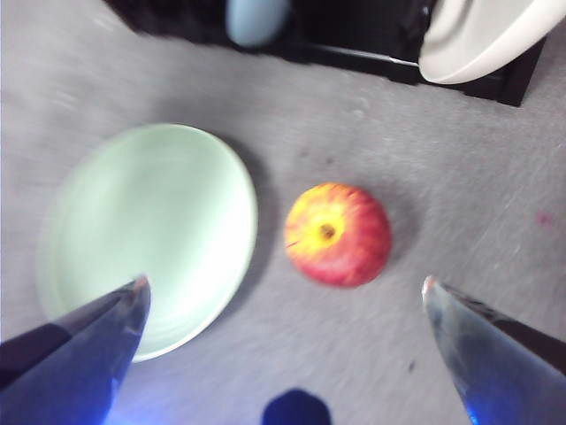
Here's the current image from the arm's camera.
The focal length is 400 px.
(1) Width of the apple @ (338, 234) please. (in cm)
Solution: About 7 cm.
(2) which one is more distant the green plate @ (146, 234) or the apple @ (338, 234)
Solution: The green plate.
